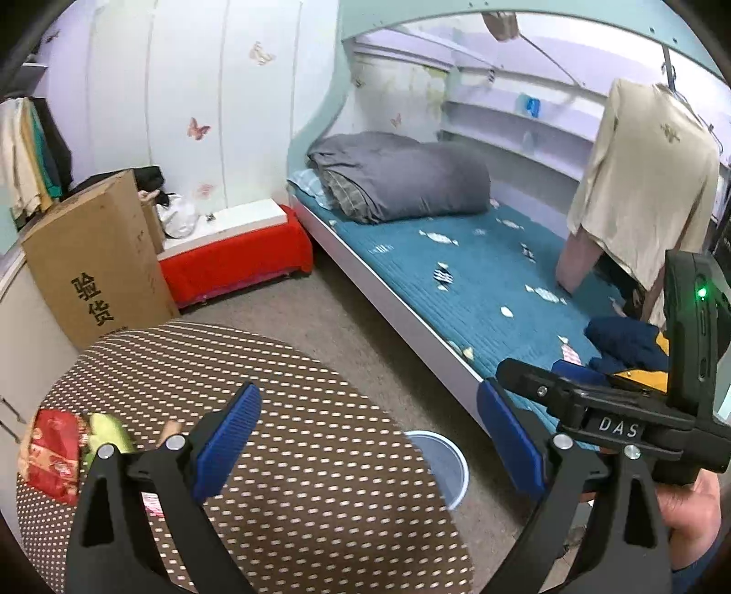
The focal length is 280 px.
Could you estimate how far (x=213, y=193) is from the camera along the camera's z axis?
1310mm

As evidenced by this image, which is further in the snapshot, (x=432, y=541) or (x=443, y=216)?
(x=443, y=216)

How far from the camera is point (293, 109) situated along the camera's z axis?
1.25m

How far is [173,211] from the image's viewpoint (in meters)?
1.05

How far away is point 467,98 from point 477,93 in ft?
0.33

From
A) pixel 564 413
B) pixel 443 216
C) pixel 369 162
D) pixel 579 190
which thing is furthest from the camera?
pixel 443 216

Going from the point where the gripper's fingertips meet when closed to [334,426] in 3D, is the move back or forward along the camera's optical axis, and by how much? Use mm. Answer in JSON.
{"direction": "forward", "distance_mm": 114}

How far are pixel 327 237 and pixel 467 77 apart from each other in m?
1.59

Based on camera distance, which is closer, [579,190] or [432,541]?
[432,541]

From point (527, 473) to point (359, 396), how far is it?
0.716 ft

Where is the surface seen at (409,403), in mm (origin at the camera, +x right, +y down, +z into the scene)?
(158, 382, 1033)

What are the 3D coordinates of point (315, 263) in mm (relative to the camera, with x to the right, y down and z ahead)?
(-326, -255, 1696)

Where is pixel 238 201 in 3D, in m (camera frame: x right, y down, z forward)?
(-0.748, -0.599, 1.425)

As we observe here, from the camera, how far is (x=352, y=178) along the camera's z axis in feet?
3.65

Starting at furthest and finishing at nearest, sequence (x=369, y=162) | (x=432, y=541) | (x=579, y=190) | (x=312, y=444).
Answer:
(x=369, y=162) → (x=579, y=190) → (x=312, y=444) → (x=432, y=541)

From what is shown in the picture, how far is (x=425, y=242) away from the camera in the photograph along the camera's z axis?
1114 millimetres

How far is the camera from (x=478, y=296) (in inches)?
34.02

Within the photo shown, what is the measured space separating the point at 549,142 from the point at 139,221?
202.1 centimetres

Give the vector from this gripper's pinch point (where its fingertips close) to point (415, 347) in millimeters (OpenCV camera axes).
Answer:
(149, 102, 746)

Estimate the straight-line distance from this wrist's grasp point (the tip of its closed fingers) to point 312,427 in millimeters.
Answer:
144

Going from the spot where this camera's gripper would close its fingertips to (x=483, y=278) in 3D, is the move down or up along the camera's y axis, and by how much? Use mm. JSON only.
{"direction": "up", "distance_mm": 131}

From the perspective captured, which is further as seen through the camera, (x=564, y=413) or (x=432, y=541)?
(x=432, y=541)

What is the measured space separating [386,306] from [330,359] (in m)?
0.39

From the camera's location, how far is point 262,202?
1.46 m

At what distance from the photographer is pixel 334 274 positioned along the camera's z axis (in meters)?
1.62

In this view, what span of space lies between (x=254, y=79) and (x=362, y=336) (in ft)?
4.77

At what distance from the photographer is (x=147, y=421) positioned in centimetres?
21.2
